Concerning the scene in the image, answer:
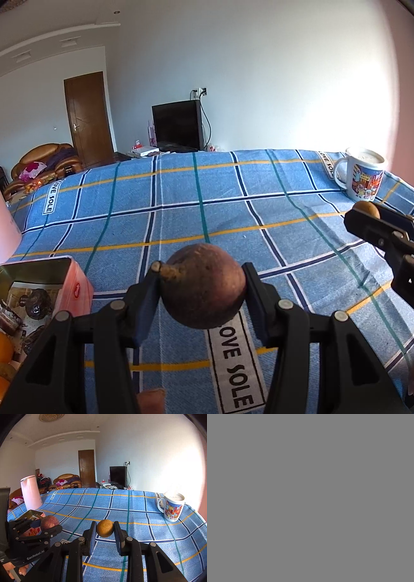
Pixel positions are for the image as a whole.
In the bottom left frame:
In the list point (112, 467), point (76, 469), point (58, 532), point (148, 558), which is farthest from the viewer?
point (76, 469)

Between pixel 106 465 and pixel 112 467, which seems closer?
pixel 112 467

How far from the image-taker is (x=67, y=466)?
3586 millimetres

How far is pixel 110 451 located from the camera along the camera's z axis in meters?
2.165

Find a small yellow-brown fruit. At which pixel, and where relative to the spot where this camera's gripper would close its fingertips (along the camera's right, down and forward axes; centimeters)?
(105, 528), offset (0.0, -0.3, -2.6)

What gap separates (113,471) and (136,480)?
27.54 inches

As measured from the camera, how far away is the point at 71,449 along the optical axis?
3.283 meters

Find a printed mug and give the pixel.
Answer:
(172, 507)

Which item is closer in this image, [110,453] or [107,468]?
[110,453]

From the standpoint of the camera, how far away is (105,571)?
4.45 inches

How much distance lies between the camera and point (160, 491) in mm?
937

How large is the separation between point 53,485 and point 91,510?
3.513 metres

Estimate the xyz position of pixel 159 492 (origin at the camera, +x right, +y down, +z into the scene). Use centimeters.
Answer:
(81.0, -16.0, 97.0)

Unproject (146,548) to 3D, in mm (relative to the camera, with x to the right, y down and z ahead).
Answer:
(43, 46, 63)

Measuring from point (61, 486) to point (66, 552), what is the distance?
3.245m

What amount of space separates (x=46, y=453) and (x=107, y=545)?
495.3 cm

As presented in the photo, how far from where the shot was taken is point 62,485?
2.959 metres

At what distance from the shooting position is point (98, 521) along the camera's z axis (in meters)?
0.266

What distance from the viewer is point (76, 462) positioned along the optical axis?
368.6 centimetres
